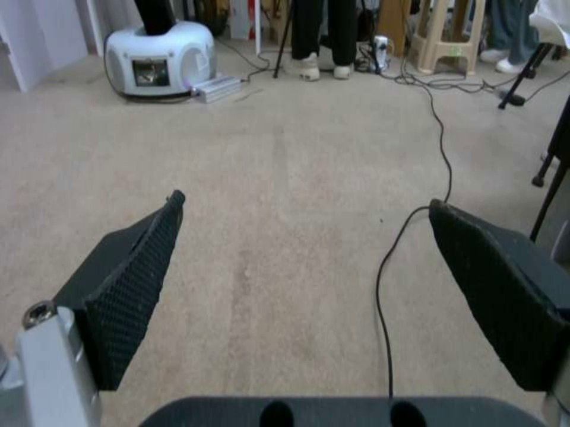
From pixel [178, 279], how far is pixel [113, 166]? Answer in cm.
55.5 cm

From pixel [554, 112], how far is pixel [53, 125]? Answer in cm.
231.0 cm

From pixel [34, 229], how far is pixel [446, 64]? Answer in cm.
222.7 cm

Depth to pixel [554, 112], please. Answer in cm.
140.9 cm

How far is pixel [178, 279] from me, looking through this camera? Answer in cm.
65.4 cm

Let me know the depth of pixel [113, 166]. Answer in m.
1.008 m

